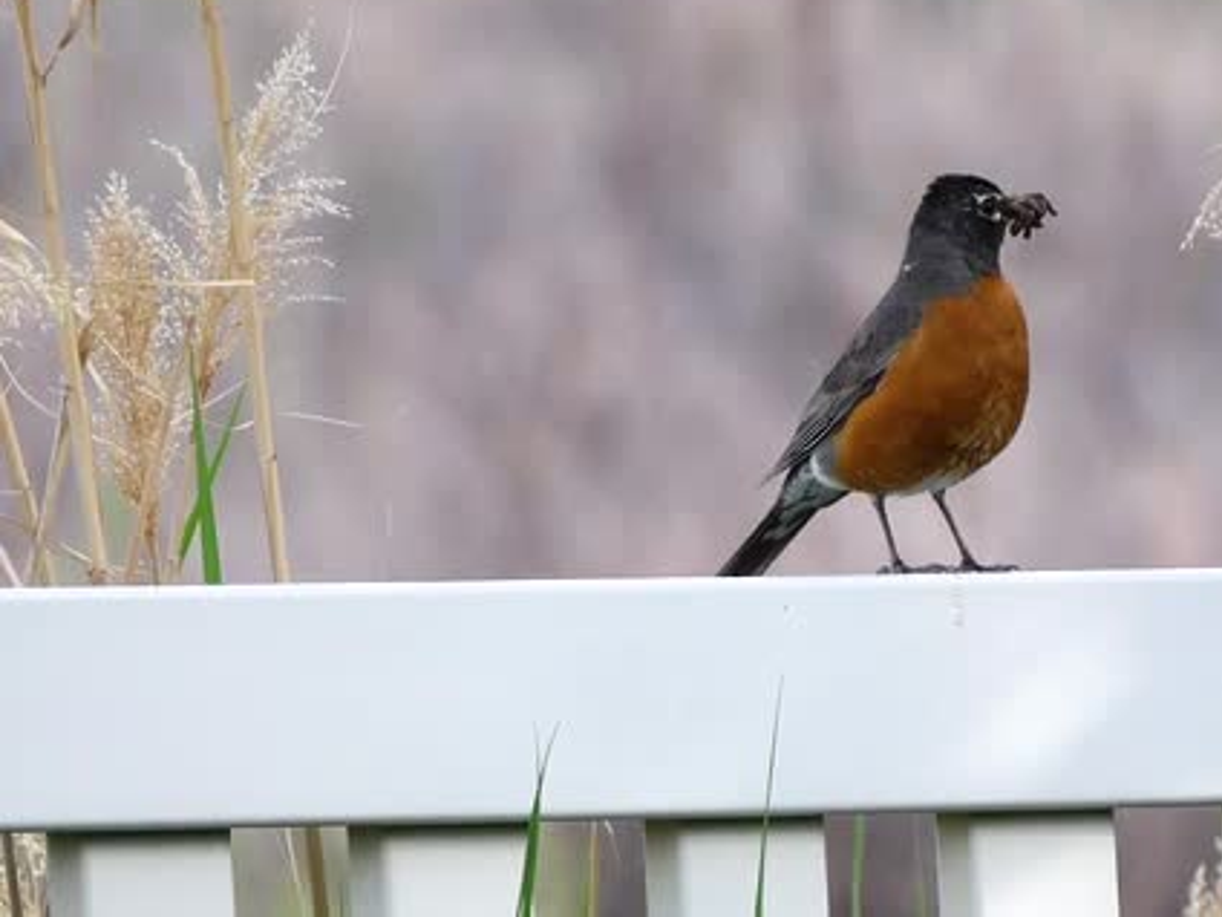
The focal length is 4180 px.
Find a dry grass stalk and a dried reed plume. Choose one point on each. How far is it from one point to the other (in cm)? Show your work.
Dry grass stalk: at (134, 356), depth ≈ 180.0 cm
Dried reed plume: at (185, 289), depth ≈ 181.1 cm
Gap in the image plane ≈ 3.6 cm
Depth gap = 181.1 − 180.0 = 1.1 cm
Straight-line distance = √(gap in the image plane² + depth gap²) = √(3.6² + 1.1²) = 3.8 cm
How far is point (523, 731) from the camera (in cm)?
154.8
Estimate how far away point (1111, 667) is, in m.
1.55
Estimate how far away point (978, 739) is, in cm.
154.7
